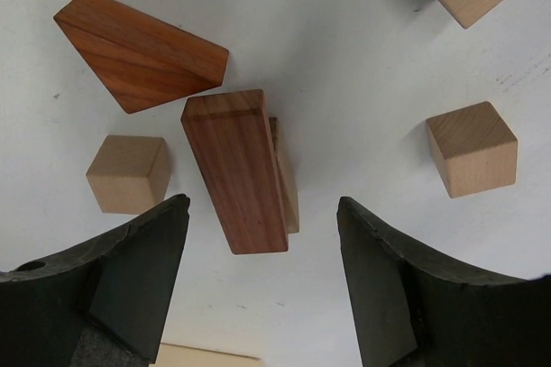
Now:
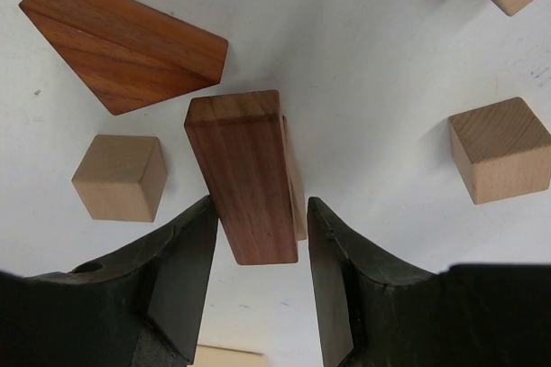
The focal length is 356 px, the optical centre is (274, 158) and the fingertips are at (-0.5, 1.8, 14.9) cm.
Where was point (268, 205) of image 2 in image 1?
[257, 194]
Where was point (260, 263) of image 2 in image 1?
[253, 252]
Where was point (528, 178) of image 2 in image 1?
[496, 173]
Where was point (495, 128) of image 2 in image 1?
[466, 128]
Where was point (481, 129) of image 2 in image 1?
[453, 129]
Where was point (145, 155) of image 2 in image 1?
[152, 153]
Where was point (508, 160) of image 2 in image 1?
[476, 155]
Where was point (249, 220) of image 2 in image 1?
[240, 208]
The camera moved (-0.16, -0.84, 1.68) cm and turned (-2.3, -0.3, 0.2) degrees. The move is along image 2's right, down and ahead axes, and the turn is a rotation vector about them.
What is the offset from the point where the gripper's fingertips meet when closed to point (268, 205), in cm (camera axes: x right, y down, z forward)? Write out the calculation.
Match in image 1: (257, 194)
Lens distortion: small
Without the rotation = (257, 194) rotated by (2.3, 0.3, -0.2) degrees = (259, 180)
Parallax in y = 180 - 205 = -25 px
Pixels from centre = 180 - 158 = 22 px
Depth = (focal length * move down - pixels from centre * move ahead) / parallax = (356 * (-0.84) - 22 * 1.68) / (-25) = (-299.04 - 36.96) / (-25) = -336 / (-25) = 13.4 cm
Right of the camera = (x - centre x) * depth / focal length = (268 - 274) * 13.4 / 356 = -0.2 cm
Down from the camera = (y - centre y) * depth / focal length = (205 - 158) * 13.4 / 356 = 1.8 cm
Offset = (right, down, depth) - fingertips = (-0.2, 1.8, 13.4) - (-0.5, 1.8, 14.9) = (0.3, 0.0, -1.5) cm
Would closing now pinch that exact spot? maybe
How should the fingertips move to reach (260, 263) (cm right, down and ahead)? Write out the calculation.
Match in image 1: (253, 252)
Lens distortion: small
Without the rotation = (253, 252) rotated by (2.3, 0.3, -0.2) degrees = (255, 237)
Parallax in y = 237 - 263 = -26 px
Pixels from centre = 237 - 158 = 79 px
Depth = (focal length * move down - pixels from centre * move ahead) / parallax = (356 * (-0.84) - 79 * 1.68) / (-26) = (-299.04 - 132.72) / (-26) = -431.76 / (-26) = 16.6 cm
Right of the camera = (x - centre x) * depth / focal length = (260 - 274) * 16.6 / 356 = -0.7 cm
Down from the camera = (y - centre y) * depth / focal length = (263 - 158) * 16.6 / 356 = 4.9 cm
Offset = (right, down, depth) - fingertips = (-0.7, 4.9, 16.6) - (-0.5, 1.8, 14.9) = (-0.2, 3.1, 1.7) cm
Would closing now pinch that exact spot? no
